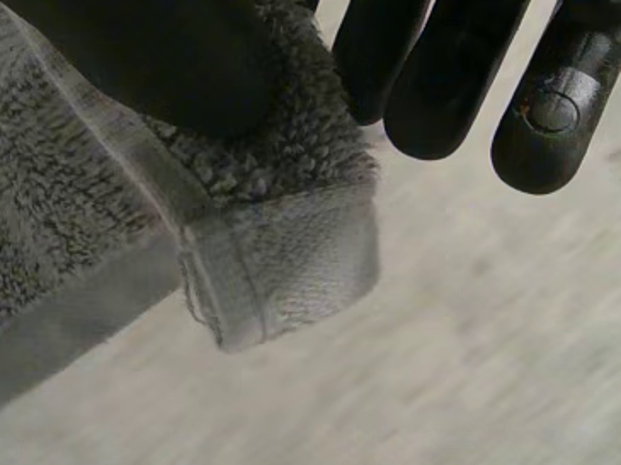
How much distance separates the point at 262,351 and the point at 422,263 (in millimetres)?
162

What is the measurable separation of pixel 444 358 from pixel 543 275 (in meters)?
0.125

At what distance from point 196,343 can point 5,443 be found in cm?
15.8

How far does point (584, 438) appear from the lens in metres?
0.618

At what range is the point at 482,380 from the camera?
1.988ft

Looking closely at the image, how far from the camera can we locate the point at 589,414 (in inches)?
24.44

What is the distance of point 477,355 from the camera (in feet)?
1.993

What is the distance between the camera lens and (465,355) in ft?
1.987

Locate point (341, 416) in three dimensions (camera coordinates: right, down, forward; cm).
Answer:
(2.6, 15.4, 57.9)

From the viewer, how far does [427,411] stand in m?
0.594

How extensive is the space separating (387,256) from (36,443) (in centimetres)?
31.9

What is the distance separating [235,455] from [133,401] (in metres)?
0.093

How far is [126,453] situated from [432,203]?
0.333m

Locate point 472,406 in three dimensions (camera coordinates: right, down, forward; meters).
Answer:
(0.143, 0.152, 0.602)

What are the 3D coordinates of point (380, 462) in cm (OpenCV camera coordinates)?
(5.9, 19.3, 58.1)

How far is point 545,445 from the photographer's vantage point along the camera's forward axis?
0.610 metres

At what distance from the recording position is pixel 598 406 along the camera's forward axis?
0.623m

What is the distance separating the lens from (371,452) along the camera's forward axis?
581 millimetres
